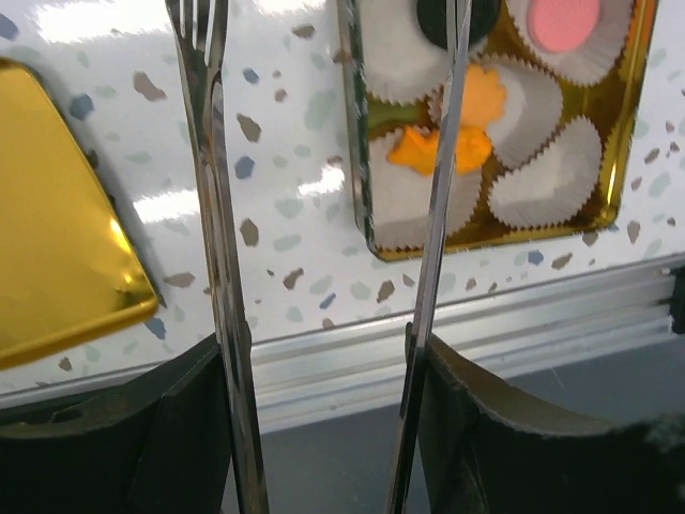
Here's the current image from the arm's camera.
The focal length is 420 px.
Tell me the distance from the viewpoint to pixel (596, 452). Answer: 4.2 cm
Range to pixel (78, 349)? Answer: 30.8 cm
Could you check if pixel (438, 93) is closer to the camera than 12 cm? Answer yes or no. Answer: no
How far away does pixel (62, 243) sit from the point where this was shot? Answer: 27.2 cm
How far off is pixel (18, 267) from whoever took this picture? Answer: 27.4 cm
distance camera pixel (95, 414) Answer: 7.0 cm
